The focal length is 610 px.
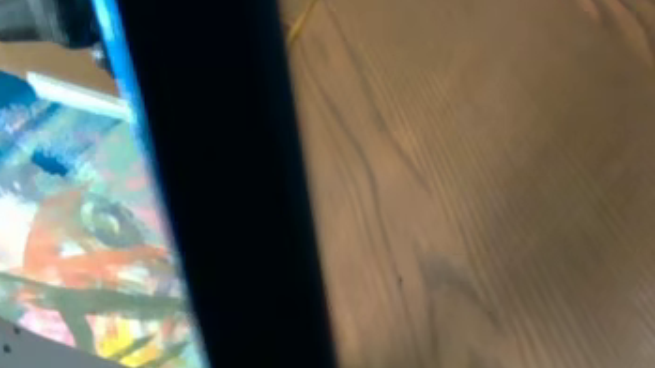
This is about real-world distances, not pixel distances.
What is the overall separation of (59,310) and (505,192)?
99.1 cm

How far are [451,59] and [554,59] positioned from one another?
11.9cm

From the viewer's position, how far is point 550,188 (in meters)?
0.428

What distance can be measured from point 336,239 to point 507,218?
9.18 inches

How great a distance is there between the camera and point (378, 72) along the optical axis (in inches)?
26.25

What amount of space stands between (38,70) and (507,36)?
65.0 cm

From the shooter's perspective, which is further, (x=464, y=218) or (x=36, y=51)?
(x=36, y=51)

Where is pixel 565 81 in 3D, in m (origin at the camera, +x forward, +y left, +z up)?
(0.443, -0.164, 0.070)

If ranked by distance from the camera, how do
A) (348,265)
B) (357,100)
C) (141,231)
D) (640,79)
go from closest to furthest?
(640,79) < (348,265) < (357,100) < (141,231)

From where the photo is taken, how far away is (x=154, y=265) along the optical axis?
3.738 ft

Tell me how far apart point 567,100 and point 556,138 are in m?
0.026

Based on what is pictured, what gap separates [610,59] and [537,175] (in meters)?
0.087

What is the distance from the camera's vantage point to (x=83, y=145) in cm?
94.0

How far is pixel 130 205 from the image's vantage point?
103.7 cm

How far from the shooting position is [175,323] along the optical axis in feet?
4.104

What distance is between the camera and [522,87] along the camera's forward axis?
0.477 m

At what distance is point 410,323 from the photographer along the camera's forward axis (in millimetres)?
513

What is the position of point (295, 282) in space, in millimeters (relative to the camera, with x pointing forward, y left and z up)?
(46, 2, -8)

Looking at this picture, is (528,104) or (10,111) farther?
(10,111)

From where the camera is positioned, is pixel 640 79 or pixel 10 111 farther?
pixel 10 111

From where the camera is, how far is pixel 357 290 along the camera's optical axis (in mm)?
595

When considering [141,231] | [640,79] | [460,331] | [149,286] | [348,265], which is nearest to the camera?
[640,79]

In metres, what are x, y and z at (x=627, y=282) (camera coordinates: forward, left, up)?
(0.362, -0.171, -0.057)
